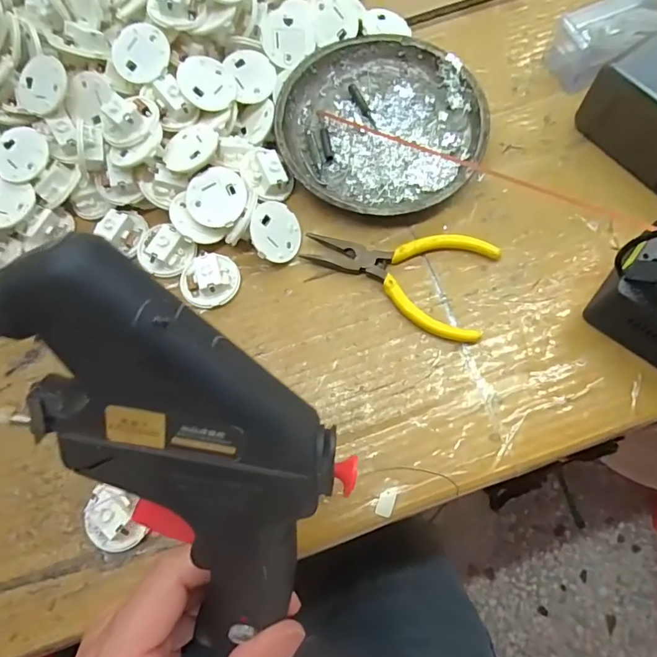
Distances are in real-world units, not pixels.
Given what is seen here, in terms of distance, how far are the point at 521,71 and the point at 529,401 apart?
25.4cm

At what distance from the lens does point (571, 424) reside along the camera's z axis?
0.911 ft

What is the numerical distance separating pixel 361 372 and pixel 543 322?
117 mm

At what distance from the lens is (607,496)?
0.95m

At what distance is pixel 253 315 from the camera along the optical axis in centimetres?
30.9

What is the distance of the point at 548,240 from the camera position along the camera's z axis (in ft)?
1.04

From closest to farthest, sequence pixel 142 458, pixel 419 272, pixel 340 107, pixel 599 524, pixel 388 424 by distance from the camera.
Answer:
pixel 142 458 → pixel 388 424 → pixel 419 272 → pixel 340 107 → pixel 599 524

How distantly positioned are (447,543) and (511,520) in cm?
13.9

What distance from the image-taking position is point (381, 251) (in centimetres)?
31.5

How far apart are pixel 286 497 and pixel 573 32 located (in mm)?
360

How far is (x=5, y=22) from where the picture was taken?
325 mm

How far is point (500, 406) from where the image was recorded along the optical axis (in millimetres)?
281

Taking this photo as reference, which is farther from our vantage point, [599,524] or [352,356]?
[599,524]

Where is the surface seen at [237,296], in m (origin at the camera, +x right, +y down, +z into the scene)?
(-0.060, -0.021, 0.314)

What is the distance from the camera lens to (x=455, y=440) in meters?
0.28

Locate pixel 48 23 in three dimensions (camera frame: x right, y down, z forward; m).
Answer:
(-0.190, -0.206, 0.324)

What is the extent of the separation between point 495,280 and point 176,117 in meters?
0.24

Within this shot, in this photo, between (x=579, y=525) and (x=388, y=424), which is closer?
(x=388, y=424)

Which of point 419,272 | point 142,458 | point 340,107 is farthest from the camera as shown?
point 340,107

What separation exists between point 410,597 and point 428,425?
0.23 meters

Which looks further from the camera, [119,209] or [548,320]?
[119,209]

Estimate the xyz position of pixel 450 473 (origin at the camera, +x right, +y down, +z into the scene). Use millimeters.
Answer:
(69, 83, 272)

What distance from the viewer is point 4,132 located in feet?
1.05
